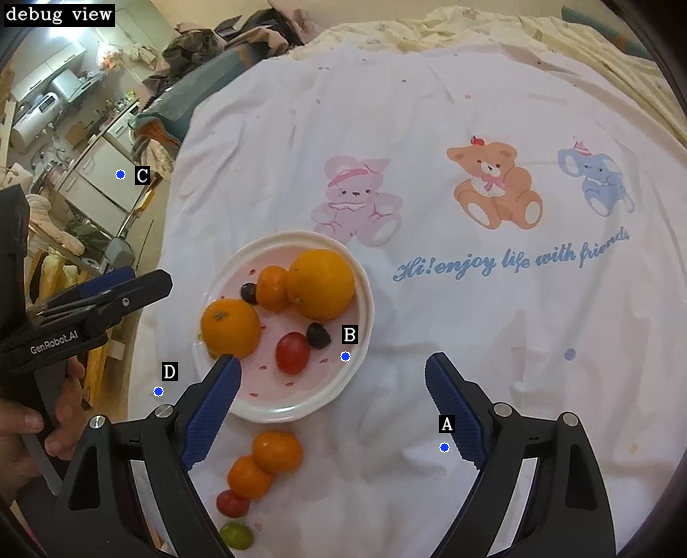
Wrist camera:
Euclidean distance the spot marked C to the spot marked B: 108.0 in
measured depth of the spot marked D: 9.8 in
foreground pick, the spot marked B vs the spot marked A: the spot marked A
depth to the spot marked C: 67.9 in
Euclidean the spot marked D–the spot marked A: 12.1 in
